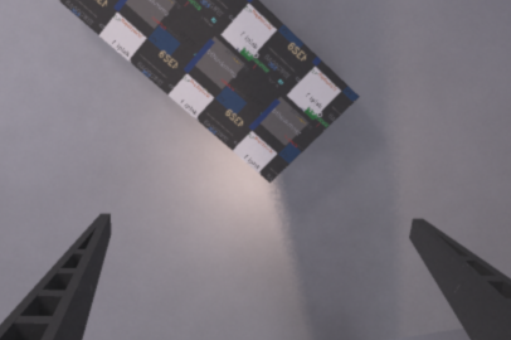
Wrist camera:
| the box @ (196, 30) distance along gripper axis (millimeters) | 246 |
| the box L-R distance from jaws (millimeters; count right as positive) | -24 |
